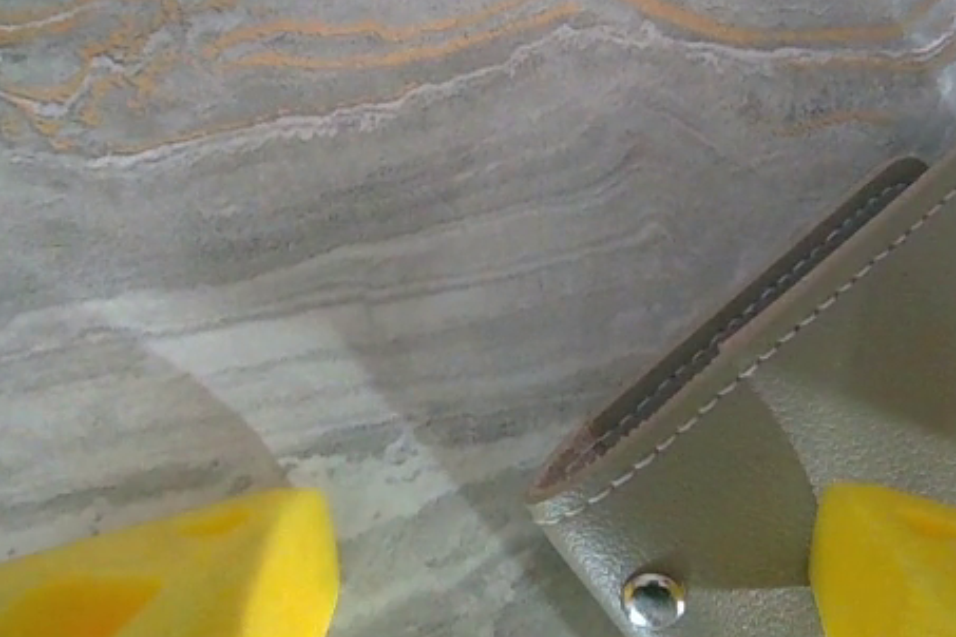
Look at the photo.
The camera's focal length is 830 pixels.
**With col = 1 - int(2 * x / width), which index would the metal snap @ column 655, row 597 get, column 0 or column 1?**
Column 0

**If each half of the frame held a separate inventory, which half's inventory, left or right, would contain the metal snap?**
Right

